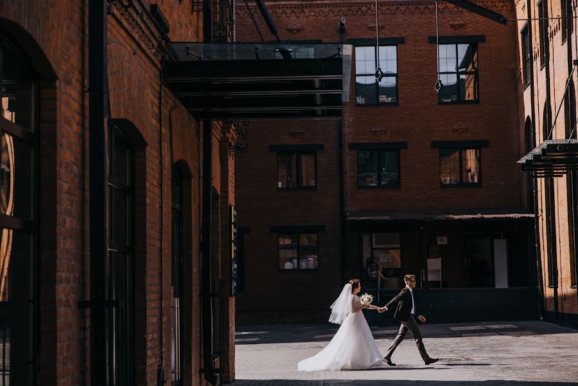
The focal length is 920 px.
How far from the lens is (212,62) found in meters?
9.59

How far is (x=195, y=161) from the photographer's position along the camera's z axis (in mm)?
12203

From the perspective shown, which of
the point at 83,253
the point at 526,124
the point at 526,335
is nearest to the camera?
the point at 83,253

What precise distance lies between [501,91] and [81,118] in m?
29.0

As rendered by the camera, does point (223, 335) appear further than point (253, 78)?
Yes

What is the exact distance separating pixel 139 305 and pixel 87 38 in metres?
3.04

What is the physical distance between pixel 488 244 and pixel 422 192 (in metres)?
3.28

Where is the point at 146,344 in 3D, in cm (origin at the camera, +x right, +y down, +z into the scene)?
(-138, 147, 892)

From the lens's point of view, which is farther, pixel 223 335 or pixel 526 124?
pixel 526 124

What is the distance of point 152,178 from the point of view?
935cm

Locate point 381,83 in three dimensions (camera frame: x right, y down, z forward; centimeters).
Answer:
(348, -408, 3447)

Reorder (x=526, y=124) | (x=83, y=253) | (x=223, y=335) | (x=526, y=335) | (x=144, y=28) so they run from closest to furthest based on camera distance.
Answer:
(x=83, y=253)
(x=144, y=28)
(x=223, y=335)
(x=526, y=335)
(x=526, y=124)

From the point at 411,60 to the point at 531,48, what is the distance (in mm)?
5065

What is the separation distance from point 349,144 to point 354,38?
395 centimetres

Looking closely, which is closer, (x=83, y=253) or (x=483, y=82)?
(x=83, y=253)

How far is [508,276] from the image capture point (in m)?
33.8

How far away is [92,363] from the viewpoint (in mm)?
6676

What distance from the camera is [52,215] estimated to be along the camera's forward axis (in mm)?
6102

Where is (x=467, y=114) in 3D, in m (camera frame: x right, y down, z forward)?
(6.63, -2.89, 34.09)

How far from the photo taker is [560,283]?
27.7 m

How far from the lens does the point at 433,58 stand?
34.4 meters

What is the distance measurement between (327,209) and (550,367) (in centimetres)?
1736

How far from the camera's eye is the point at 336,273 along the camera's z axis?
33.7 meters
